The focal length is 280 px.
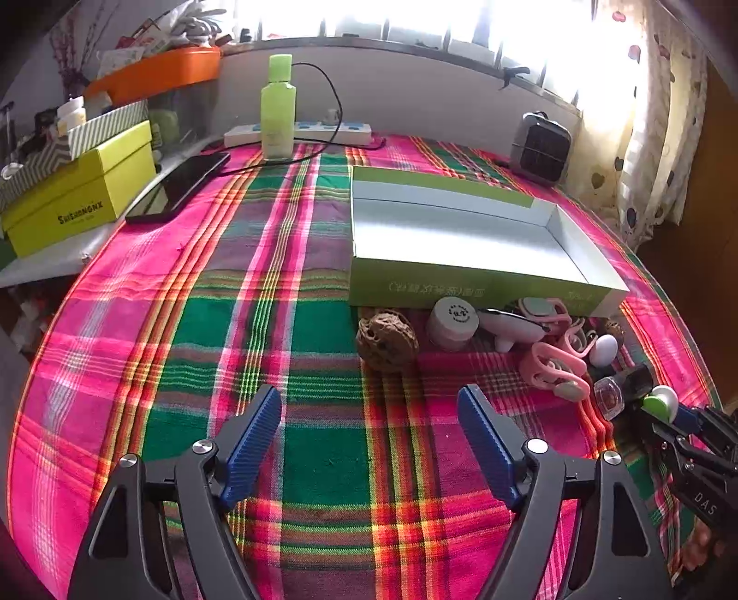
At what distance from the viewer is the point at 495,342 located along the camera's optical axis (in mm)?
157

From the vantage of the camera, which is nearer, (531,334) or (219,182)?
(531,334)

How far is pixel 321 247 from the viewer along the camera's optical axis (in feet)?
0.666

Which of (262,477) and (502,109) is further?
(502,109)

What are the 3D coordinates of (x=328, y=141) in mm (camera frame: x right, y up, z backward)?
(-65, 280, -396)

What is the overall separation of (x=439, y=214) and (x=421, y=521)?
25.0 cm

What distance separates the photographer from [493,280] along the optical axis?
0.155m

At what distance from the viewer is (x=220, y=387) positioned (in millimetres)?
124

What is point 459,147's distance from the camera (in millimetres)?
500

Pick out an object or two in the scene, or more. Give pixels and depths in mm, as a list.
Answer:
- phone [182,185]: 250 mm
- small white jar [453,319]: 148 mm

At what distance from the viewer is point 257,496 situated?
0.094 meters

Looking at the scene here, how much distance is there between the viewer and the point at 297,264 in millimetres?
190

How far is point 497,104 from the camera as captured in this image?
0.501 meters

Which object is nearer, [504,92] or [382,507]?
[382,507]

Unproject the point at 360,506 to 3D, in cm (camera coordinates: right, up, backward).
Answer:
(-0.3, -7.9, -9.8)

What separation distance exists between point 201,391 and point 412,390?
0.107 meters

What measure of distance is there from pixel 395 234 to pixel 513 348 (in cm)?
12.7

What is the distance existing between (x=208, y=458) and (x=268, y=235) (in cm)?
18.4
